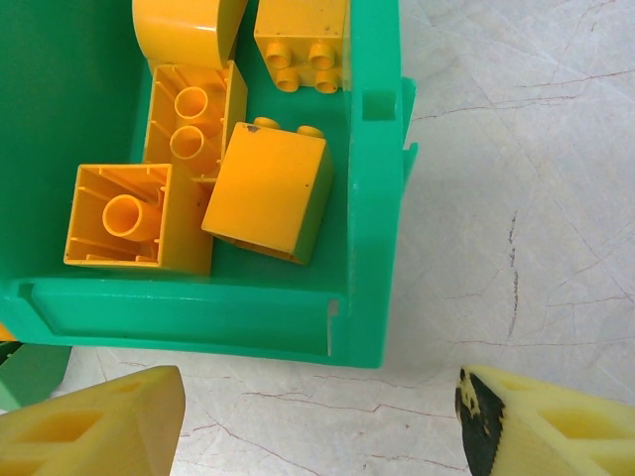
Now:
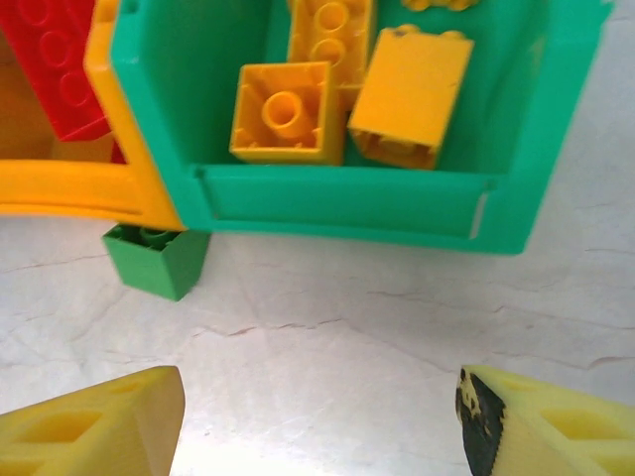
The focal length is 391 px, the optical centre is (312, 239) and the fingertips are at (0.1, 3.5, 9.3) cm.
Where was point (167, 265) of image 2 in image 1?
[3, 380]
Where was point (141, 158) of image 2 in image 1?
out of view
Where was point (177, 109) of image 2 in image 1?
out of view
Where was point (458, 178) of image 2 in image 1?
[304, 296]
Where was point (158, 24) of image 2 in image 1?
out of view
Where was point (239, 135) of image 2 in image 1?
[75, 244]
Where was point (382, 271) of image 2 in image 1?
[258, 369]
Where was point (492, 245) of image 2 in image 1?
[351, 361]
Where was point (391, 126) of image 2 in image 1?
[244, 230]
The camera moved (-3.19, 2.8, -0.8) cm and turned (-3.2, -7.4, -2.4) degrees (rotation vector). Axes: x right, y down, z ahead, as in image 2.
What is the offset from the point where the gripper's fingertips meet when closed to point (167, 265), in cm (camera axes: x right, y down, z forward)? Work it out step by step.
In image 1: (3, 380)
Lens distortion: small
Corrected for the turn = (3, 380) rotated by (3.2, 7.4, 2.4) degrees = (77, 334)
Parallax in x = 77 − 167 = -90 px
Pixels from centre = 77 − 312 = -235 px
Depth = (focal length × move right − pixels from centre × move ahead) ÷ parallax = (391 × (-3.19) − (-235) × (-0.8)) ÷ (-90) = (-1247.29 − 188) ÷ (-90) = -1435.29 ÷ (-90) = 15.9 cm
Right of the camera = (x − centre x) × depth ÷ focal length = (167 − 312) × 15.9 ÷ 391 = -5.9 cm
Down from the camera = (y − centre y) × depth ÷ focal length = (265 − 239) × 15.9 ÷ 391 = 1.1 cm
Offset = (right, down, depth) − fingertips = (-5.9, 1.1, 15.9) − (0.1, 3.5, 9.3) = (-6.0, -2.4, 6.6) cm
Would the fingertips close on that exact spot? no
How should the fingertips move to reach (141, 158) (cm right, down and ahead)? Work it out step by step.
In image 1: out of view, so can't triangulate
Depth ≈ 13.6 cm
Right of the camera = (x − centre x) × depth ÷ focal length = (141 − 312) × 13.6 ÷ 391 = -5.9 cm
Down from the camera = (y − centre y) × depth ÷ focal length = (158 − 239) × 13.6 ÷ 391 = -2.8 cm
Offset = (right, down, depth) − fingertips = (-5.9, -2.8, 13.6) − (0.1, 3.5, 9.3) = (-6.0, -6.3, 4.3) cm
Would the fingertips close on that exact spot? no
